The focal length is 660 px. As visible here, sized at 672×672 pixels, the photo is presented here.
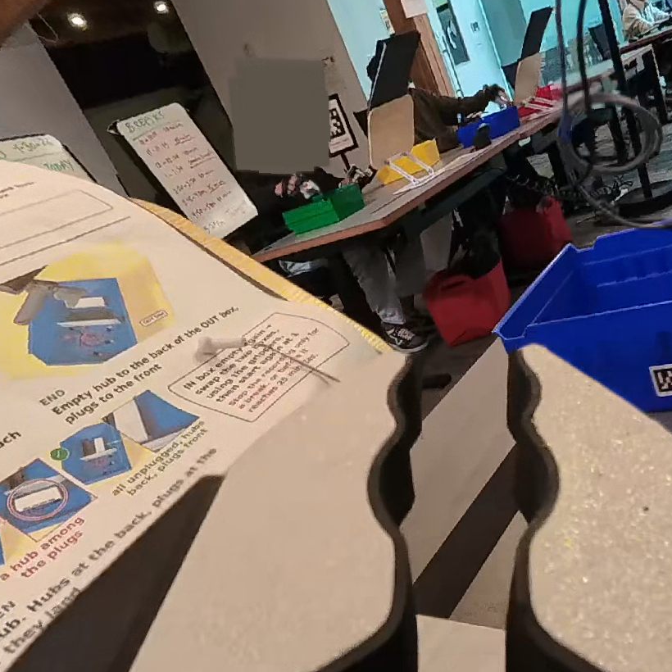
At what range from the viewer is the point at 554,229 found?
3.486m

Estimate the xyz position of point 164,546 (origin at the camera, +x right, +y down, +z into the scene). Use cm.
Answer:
(-2.0, 2.7, 8.5)

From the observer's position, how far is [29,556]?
0.261 m

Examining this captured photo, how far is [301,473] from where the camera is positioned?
0.308ft

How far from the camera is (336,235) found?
2.505 meters

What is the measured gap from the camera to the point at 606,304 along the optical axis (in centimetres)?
69.2

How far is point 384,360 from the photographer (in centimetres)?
12.1

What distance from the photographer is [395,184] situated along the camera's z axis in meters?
3.100

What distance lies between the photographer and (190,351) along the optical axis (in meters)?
0.361

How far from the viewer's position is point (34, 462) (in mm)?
293
